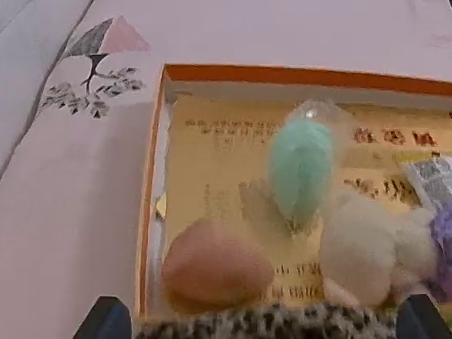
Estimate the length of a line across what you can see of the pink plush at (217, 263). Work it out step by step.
Real size ≈ 5.1 cm
Edge pixels: (160, 271), (267, 257)
Size in the image = √((267 - 160)² + (271 - 257)²) = 108 px
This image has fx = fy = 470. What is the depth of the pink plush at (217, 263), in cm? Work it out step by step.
Depth = focal length × real size / size in the image = 470 × 5.1 / 108 = 22.2 cm
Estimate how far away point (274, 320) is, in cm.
17.2
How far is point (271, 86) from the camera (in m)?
0.373
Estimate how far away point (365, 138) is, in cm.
35.9
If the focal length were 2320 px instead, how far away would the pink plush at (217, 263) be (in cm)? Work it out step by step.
Depth = focal length × real size / size in the image = 2320 × 5.1 / 108 = 109.6 cm
